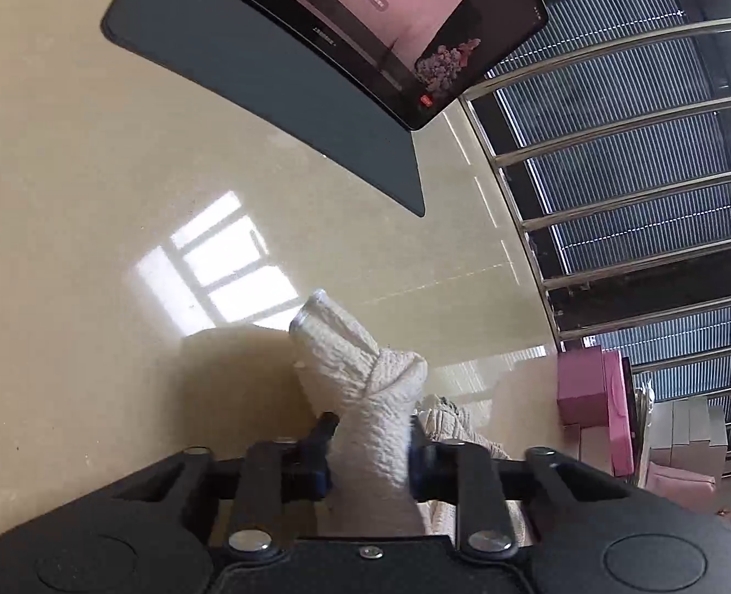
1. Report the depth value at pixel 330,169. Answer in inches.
9.4
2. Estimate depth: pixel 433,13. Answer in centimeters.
24.3
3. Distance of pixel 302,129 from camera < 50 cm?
Yes.
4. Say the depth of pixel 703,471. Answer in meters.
0.573
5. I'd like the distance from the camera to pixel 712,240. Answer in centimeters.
56.0
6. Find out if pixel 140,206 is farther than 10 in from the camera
No.
